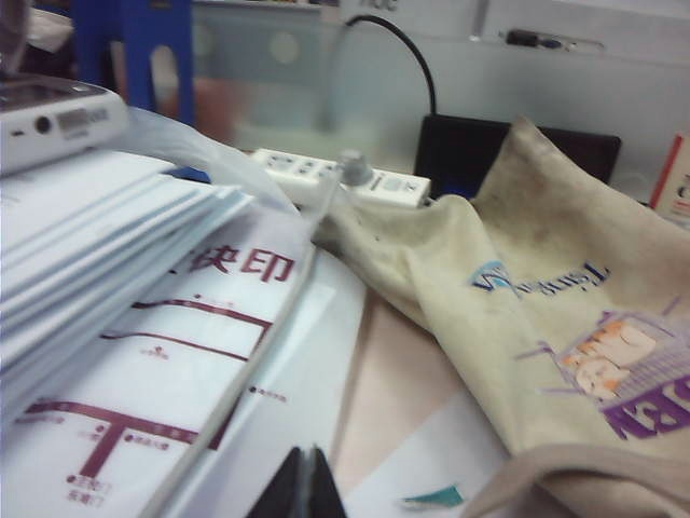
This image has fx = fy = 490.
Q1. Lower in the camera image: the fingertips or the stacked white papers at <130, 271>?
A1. the fingertips

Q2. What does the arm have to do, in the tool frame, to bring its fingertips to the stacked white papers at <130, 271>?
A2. left: 5.0 inches / down: 2.8 inches / forward: 7.5 inches

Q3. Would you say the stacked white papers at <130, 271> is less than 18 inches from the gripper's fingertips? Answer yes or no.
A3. yes

